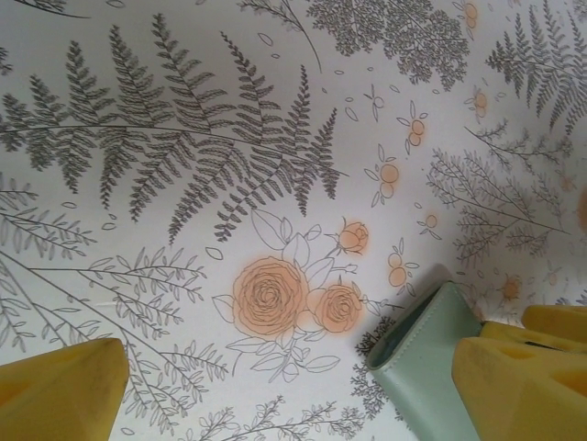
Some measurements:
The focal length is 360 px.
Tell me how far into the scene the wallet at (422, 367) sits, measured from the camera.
~7.7 in
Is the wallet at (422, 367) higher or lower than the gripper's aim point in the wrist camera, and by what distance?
Down: 3.4 in
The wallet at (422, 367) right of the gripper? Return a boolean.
True
